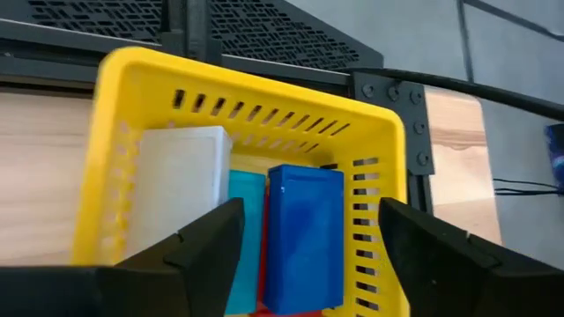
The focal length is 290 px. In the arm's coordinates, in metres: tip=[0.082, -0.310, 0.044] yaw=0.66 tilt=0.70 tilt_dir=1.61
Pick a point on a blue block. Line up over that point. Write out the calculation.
Blue block: pixel (306, 207)
Where the gripper would land: (293, 211)
Gap right in the picture ≈ 0.006 m
Gap up in the picture ≈ 0.001 m
Picture right, in the arm's axes = (cos(yaw), sin(yaw)) = (cos(0.66), sin(0.66)) = (0.790, 0.613)
Picture up, in the arm's axes = (-sin(yaw), cos(yaw)) = (-0.613, 0.790)
Move = gap right * picture right + gap up * picture up = 0.006 * (0.790, 0.613) + 0.001 * (-0.613, 0.790) = (0.004, 0.004) m
Target = tip + move = (0.082, -0.310) + (0.004, 0.004) = (0.086, -0.306) m
Distance to move = sqrt(0.004^2 + 0.004^2) = 0.006 m
Lined up before the move (within 0.02 m)? 0.006 < 0.02, so yes
